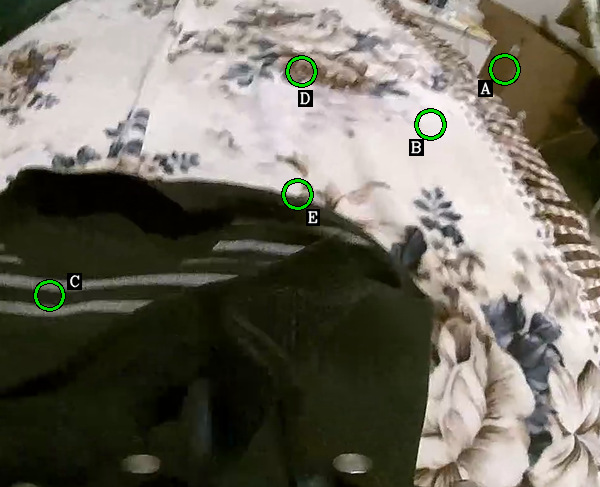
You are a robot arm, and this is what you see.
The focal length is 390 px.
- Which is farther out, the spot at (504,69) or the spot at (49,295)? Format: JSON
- {"answer": "spot at (504,69)"}
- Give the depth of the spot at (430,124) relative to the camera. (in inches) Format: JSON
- {"answer_in": 18.5}
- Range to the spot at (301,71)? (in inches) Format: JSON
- {"answer_in": 18.9}
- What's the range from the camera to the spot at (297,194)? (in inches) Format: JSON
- {"answer_in": 12.9}
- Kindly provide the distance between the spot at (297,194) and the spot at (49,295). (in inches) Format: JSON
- {"answer_in": 8.4}
